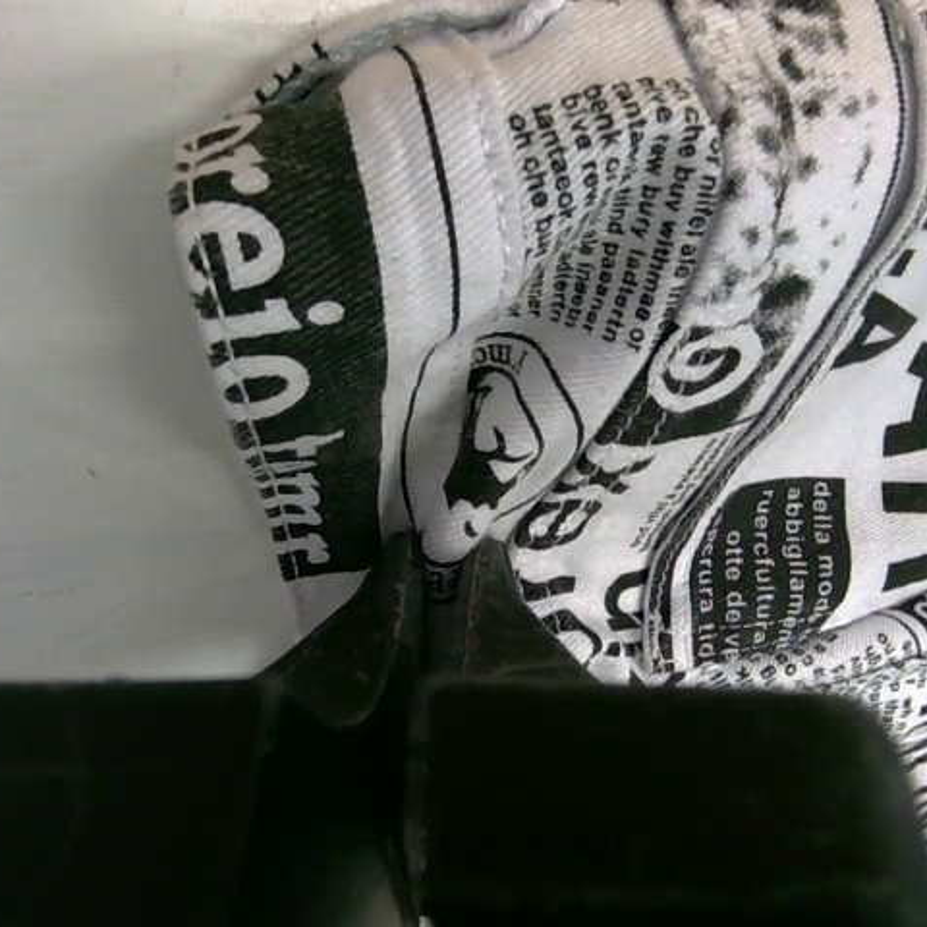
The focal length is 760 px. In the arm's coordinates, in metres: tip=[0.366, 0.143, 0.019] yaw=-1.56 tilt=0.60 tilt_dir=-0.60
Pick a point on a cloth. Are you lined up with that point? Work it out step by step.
Cloth: pixel (709, 304)
Spot straight below the gripper: (453, 554)
Gap right in the picture ≈ 0.033 m
Gap up in the picture ≈ 0.052 m
Picture right, in the arm's axes = (cos(yaw), sin(yaw)) = (cos(-1.56), sin(-1.56)) = (0.011, -1.000)
Picture up, in the arm's axes = (-sin(yaw), cos(yaw)) = (1.000, 0.011)
Move = gap right × picture right + gap up × picture up = 0.033 × (0.011, -1.000) + 0.052 × (1.000, 0.011) = (0.052, -0.032) m
Goal = tip + move = (0.366, 0.143) + (0.052, -0.032) = (0.418, 0.111) m
Length of the move = √(0.052² + (-0.032)²) = 0.061 m
Lined up (within 0.02 m)? 0.061 ≥ 0.02, so no
